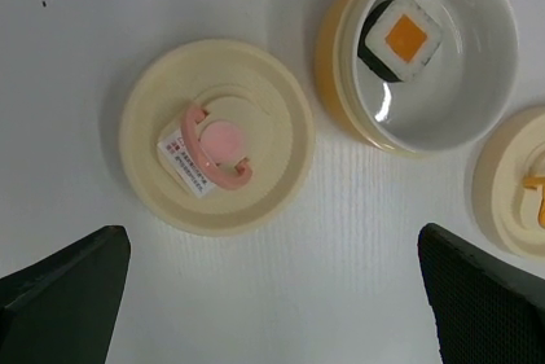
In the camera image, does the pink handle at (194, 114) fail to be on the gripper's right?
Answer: yes
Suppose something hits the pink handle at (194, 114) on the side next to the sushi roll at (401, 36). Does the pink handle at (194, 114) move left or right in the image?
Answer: left
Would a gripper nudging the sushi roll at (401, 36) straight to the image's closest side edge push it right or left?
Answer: right
